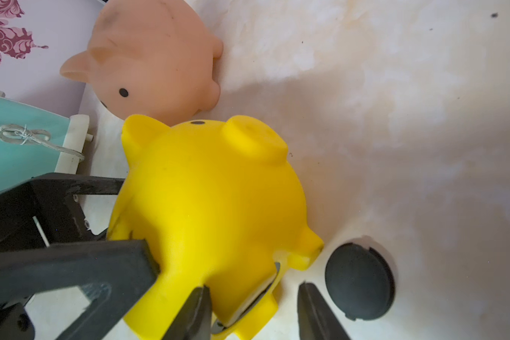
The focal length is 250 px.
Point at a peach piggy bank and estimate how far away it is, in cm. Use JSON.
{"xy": [146, 61], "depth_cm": 19.4}
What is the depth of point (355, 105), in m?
0.165
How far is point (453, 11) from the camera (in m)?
0.142
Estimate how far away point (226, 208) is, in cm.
10.2
